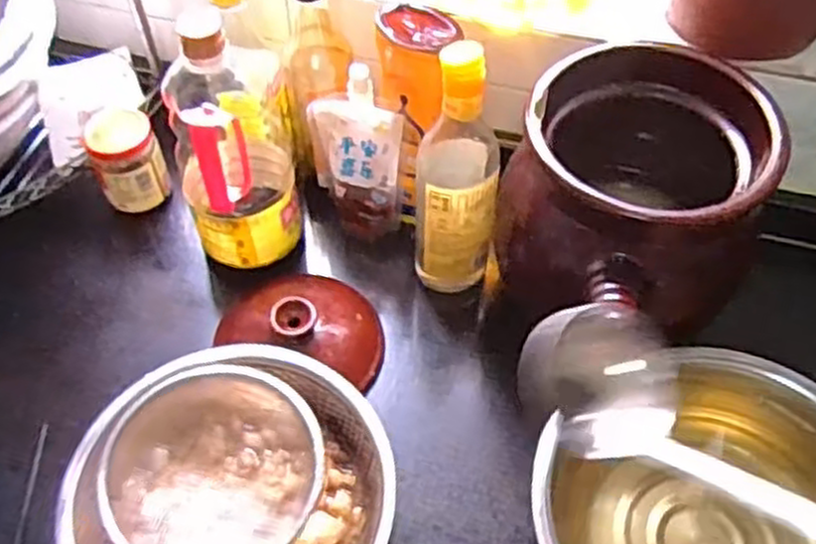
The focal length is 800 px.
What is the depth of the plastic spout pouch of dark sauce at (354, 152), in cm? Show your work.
Endpoints: (351, 63), (384, 236)
Physical span ≈ 16.6 cm
Apparent span = √((384 − 351)² + (236 − 63)²) = 176 px
Distance = focal length × physical span ÷ apparent span = 800 × 16.6 ÷ 176 = 75.5 cm
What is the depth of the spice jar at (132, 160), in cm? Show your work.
Endpoints: (107, 108), (146, 212)
Physical span ≈ 11.1 cm
Apparent span = √((146 − 107)² + (212 − 108)²) = 111 px
Distance = focal length × physical span ÷ apparent span = 800 × 11.1 ÷ 111 = 80.0 cm
